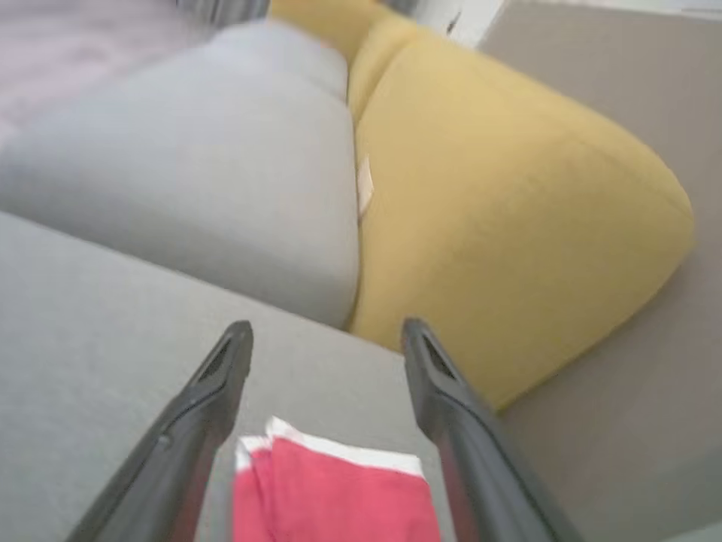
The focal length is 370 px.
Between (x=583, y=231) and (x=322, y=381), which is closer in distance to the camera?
(x=322, y=381)

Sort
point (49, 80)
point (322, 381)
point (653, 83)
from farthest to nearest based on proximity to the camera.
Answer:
point (49, 80)
point (653, 83)
point (322, 381)

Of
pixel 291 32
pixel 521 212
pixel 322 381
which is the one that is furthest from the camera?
pixel 291 32

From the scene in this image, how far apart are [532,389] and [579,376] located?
83 mm

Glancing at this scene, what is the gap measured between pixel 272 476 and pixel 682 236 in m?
0.550

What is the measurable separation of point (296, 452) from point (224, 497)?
5.6 cm

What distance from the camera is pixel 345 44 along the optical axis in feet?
7.829

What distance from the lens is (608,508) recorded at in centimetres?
50.0

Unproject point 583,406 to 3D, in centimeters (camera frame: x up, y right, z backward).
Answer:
(-20.0, 32.6, -56.2)

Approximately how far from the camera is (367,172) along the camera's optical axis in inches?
36.81

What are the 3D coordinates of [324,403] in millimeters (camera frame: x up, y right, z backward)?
(-125, -34, -338)

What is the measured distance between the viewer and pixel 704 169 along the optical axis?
55.2 cm

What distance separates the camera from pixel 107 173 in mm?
487

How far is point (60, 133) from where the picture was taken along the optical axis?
0.502 metres

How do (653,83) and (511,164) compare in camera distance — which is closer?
(511,164)

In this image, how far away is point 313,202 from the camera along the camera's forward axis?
0.701 m

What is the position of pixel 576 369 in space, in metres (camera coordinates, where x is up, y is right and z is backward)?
(-0.152, 0.331, -0.593)

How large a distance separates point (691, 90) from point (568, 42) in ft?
1.423

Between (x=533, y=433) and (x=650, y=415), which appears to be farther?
(x=533, y=433)

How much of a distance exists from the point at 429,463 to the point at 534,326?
10.79 inches

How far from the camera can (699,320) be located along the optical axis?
479 mm

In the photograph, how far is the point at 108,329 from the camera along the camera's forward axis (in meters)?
0.281

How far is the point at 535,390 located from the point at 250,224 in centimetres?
54.0
